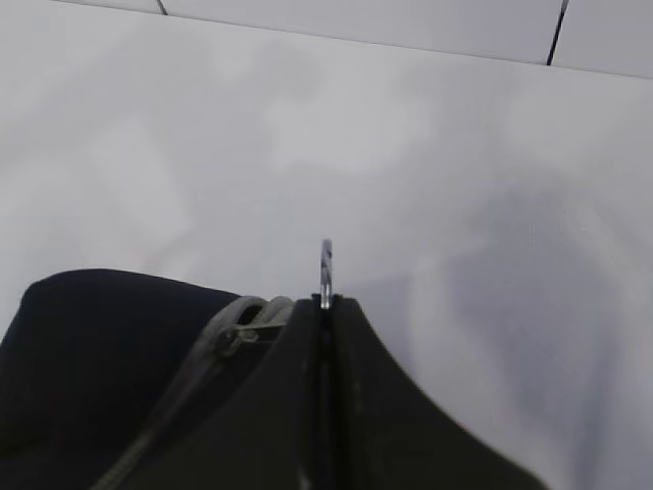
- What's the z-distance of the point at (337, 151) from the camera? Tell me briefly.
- Maybe 16.7 in.
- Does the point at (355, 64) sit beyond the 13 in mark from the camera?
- yes
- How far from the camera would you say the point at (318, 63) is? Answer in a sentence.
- The point at (318, 63) sits about 18.9 in away.
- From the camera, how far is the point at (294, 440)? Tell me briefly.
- Depth: 2.6 in.
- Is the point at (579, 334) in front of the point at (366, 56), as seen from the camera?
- yes
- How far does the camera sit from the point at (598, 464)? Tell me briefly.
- Maybe 11.0 in.
